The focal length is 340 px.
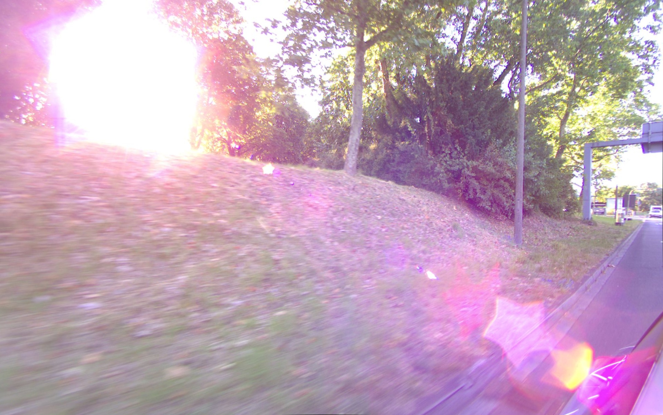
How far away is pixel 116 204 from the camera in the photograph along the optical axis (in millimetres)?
5369

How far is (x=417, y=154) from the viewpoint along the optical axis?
14.2 metres

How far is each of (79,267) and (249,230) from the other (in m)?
2.48

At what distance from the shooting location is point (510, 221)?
1461 cm

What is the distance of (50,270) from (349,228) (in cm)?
518

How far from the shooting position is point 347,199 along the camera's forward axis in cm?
913

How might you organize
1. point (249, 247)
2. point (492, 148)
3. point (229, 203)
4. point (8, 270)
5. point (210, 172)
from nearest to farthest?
point (8, 270) < point (249, 247) < point (229, 203) < point (210, 172) < point (492, 148)

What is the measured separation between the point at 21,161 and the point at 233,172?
3.78 m

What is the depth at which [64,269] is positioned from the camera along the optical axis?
3773 mm

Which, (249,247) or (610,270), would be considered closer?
(249,247)

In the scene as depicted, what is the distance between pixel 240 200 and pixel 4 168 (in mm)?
3666

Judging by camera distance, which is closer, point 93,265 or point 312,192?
point 93,265

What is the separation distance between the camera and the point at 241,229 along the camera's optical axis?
591 cm

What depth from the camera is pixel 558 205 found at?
70.1 ft

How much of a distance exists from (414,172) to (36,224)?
517 inches

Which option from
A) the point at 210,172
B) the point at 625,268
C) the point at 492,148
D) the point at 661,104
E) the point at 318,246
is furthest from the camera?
the point at 661,104

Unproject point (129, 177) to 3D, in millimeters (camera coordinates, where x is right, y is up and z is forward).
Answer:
(-3604, 448, 6256)

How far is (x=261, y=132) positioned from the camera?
121 feet

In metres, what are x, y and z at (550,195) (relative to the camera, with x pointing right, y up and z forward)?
(11.85, 0.41, 18.15)

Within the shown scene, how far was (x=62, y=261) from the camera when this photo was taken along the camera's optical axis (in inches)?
154

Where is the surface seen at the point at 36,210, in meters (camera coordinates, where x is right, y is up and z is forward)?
(-3.94, -0.09, 4.64)

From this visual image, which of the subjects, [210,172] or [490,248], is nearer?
[210,172]

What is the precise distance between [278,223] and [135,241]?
2560 millimetres
